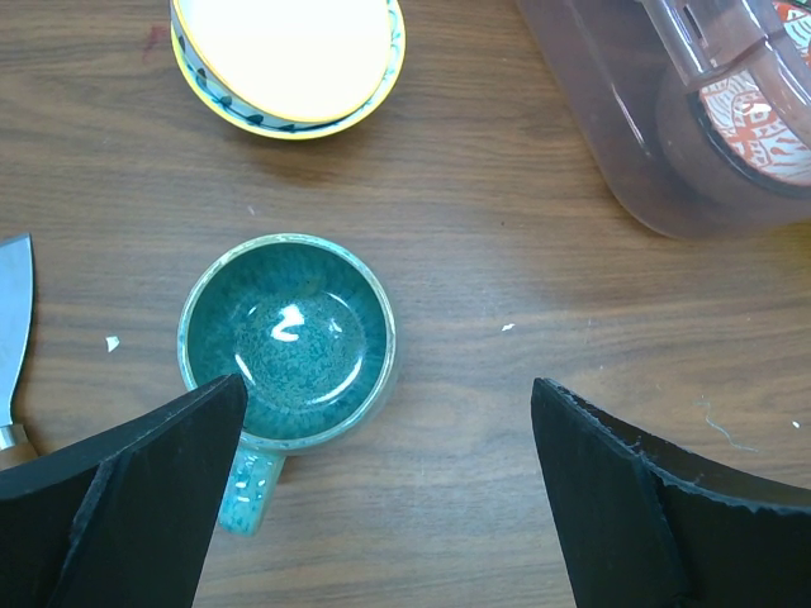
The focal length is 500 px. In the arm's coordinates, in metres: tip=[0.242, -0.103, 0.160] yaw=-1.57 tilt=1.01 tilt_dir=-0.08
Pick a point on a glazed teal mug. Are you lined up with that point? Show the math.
Glazed teal mug: pixel (288, 313)
Going straight down, the gripper lands at: (373, 390)
Gap right in the image ≈ -0.044 m
Gap up in the image ≈ 0.043 m
Image right, in the arm's axes = (cos(yaw), sin(yaw)) = (cos(-1.57), sin(-1.57)) = (0.001, -1.000)
Image up, in the arm's axes = (-sin(yaw), cos(yaw)) = (1.000, 0.001)
Move = gap right * image right + gap up * image up = -0.044 * (0.001, -1.000) + 0.043 * (1.000, 0.001) = (0.043, 0.044) m
Target = tip + move = (0.242, -0.103) + (0.043, 0.044) = (0.285, -0.059) m
Length of the move = sqrt(0.043^2 + 0.044^2) = 0.062 m
Lined up (within 0.02 m)? 0.062 >= 0.02, so no
